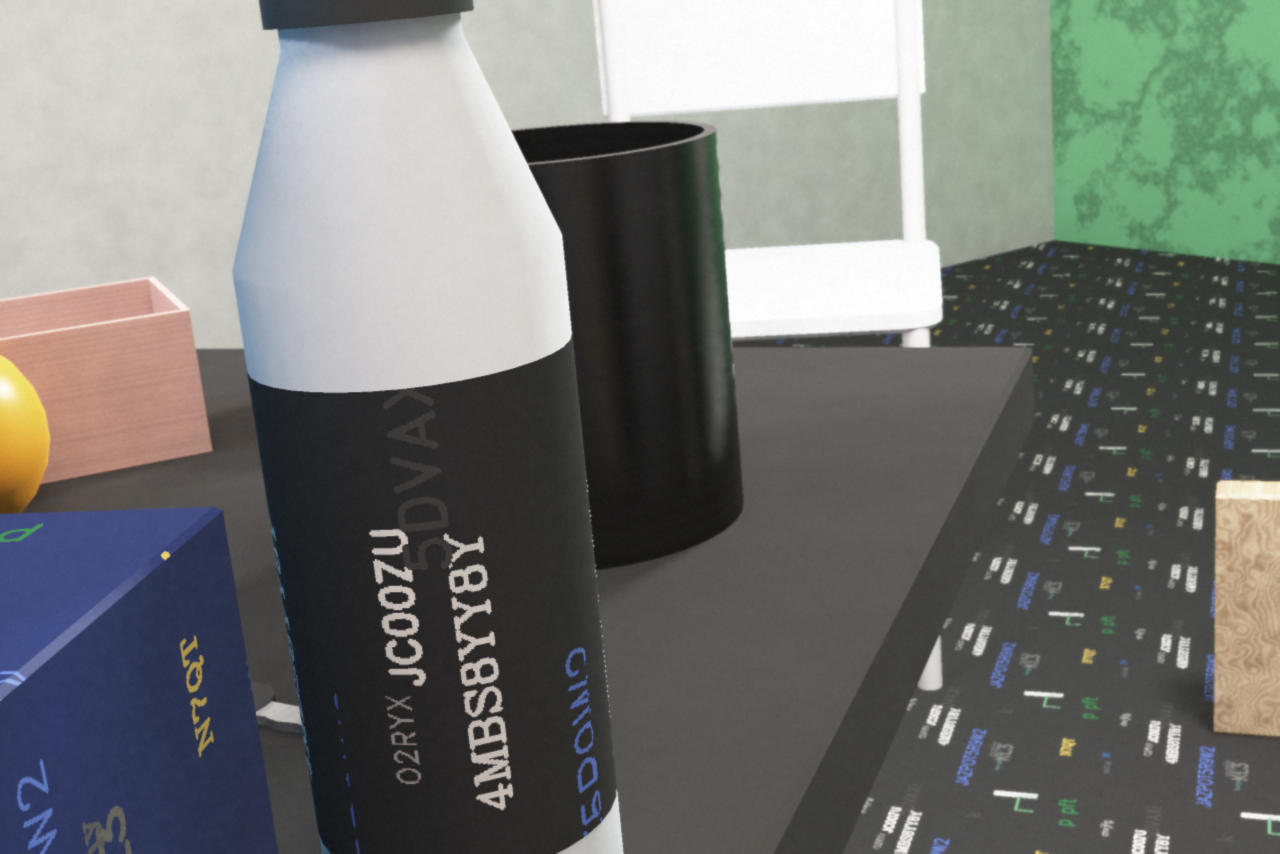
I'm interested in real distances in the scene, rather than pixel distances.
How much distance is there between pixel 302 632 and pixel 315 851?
0.061 meters

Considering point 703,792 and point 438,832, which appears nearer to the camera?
point 438,832

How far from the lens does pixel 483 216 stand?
230mm

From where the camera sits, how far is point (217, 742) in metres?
0.204

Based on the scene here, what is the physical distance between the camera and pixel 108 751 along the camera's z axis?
0.582ft

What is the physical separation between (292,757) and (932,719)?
1.626m

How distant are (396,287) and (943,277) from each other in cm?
410.6

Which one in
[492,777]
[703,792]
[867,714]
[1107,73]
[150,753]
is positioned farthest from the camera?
[1107,73]

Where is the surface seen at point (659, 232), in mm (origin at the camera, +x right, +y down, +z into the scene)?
(5, -46, 399)

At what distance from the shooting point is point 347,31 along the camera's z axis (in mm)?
226

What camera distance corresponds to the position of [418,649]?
23.9 cm

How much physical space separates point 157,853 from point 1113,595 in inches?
82.93

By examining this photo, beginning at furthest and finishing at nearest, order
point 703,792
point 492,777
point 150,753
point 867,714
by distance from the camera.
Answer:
point 867,714 → point 703,792 → point 492,777 → point 150,753

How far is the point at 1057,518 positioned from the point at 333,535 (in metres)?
2.335

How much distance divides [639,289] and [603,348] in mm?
16

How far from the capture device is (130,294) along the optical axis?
0.602 meters

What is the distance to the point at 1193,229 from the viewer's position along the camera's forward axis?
166.09 inches

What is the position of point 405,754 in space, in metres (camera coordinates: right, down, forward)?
(-0.034, 0.048, 0.244)

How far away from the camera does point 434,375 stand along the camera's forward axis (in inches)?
9.01

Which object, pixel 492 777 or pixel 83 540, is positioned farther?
pixel 492 777

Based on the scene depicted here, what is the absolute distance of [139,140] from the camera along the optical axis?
307.6 centimetres

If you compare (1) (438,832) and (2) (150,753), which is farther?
(1) (438,832)

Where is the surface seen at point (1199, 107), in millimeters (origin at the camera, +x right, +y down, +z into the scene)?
(1381, -788, 4123)
